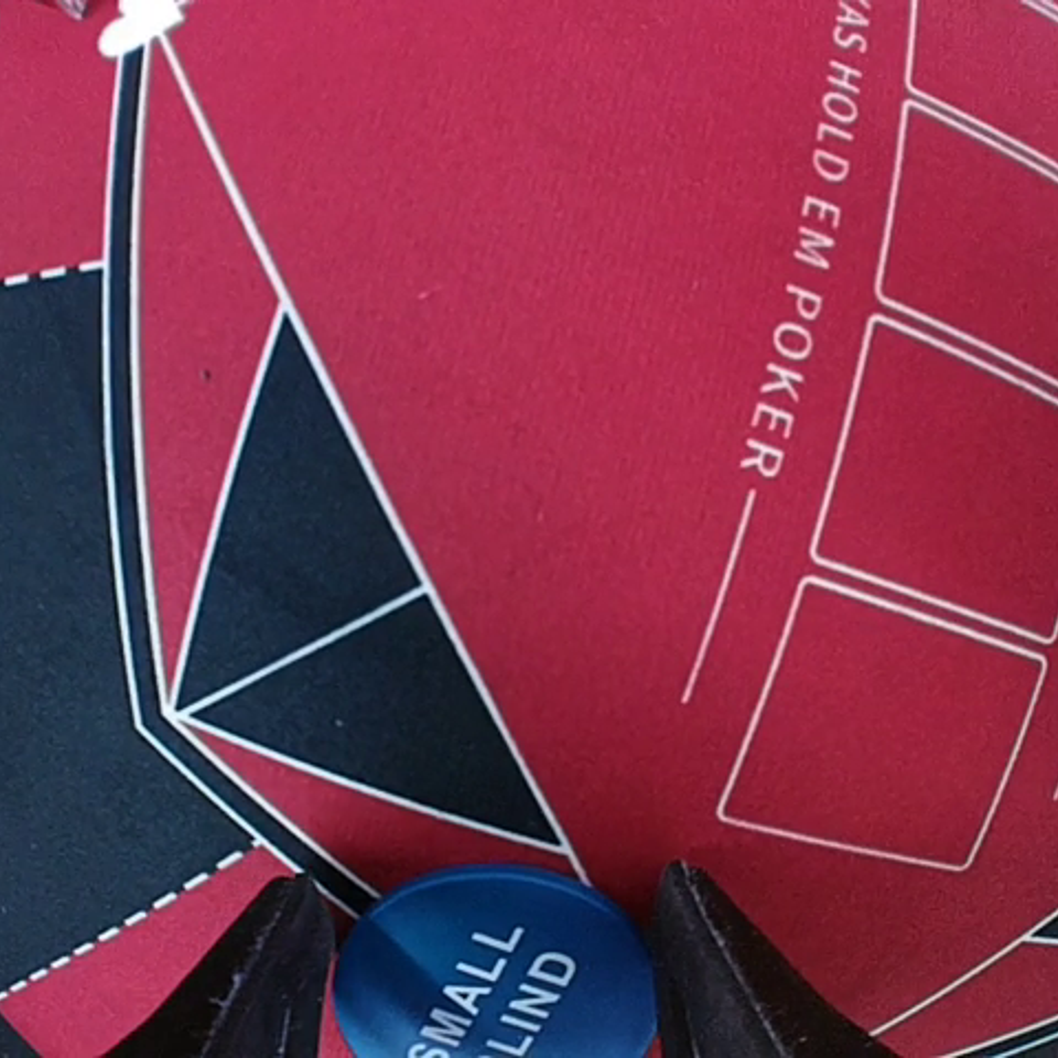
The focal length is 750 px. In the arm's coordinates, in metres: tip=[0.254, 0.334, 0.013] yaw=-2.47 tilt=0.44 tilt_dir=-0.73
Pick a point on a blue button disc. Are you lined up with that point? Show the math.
Blue button disc: at (479, 959)
Going straight down, the gripper lands at: (485, 908)
Gap right in the image ≈ -0.001 m
Gap up in the image ≈ -0.007 m
Image right, in the arm's axes = (cos(yaw), sin(yaw)) = (cos(-2.47), sin(-2.47)) = (-0.783, -0.622)
Image up, in the arm's axes = (-sin(yaw), cos(yaw)) = (0.622, -0.783)
Move = gap right · image right + gap up · image up = -0.001 · (-0.783, -0.622) + (-0.007) · (0.622, -0.783) = (-0.004, 0.006) m
New position = tip + move = (0.254, 0.334) + (-0.004, 0.006) = (0.250, 0.340) m
Distance to move = √((-0.004)² + 0.006²) = 0.007 m
Lined up (within 0.02 m)? 0.007 < 0.02, so yes
